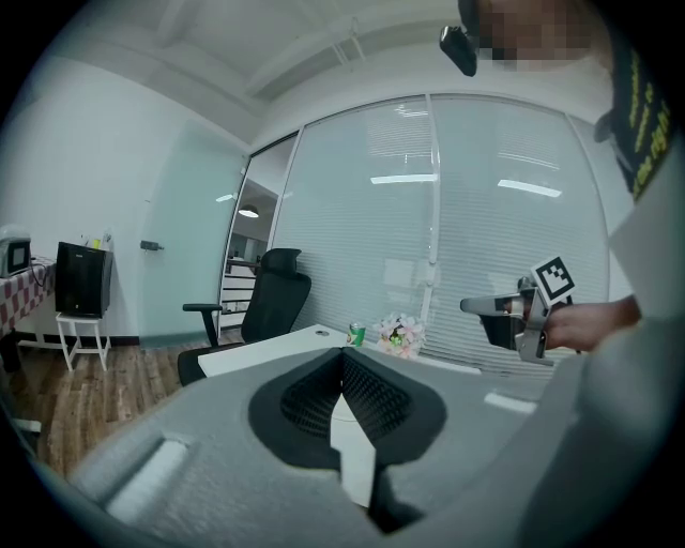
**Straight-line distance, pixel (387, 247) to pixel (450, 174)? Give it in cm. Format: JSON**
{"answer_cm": 51.6}

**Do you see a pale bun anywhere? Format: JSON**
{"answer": false}

